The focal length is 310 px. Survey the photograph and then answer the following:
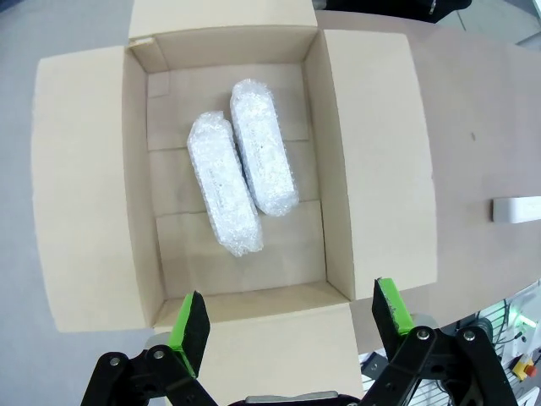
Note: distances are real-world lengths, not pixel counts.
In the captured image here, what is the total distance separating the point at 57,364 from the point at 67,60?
0.519 m

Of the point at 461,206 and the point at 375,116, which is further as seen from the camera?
the point at 461,206

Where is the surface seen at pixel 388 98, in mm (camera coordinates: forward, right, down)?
(348, 149, -135)

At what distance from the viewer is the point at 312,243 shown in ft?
1.483

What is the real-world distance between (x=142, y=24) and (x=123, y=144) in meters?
0.156

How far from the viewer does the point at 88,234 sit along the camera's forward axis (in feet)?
0.999

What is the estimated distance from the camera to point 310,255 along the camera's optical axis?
1.484ft

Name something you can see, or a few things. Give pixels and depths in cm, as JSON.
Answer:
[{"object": "open cardboard box", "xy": [364, 169], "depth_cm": 35.0}]

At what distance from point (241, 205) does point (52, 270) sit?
0.800 feet

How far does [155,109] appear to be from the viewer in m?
0.417

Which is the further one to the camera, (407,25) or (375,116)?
(407,25)

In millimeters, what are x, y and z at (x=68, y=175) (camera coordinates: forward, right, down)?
(296, -231, -35)

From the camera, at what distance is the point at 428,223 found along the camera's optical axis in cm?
35.8

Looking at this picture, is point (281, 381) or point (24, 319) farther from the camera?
point (24, 319)

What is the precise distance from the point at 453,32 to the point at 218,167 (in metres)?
0.564

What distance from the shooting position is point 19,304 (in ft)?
1.345

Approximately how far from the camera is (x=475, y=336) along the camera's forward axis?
0.083 m

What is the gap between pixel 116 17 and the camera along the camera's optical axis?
41.5 centimetres
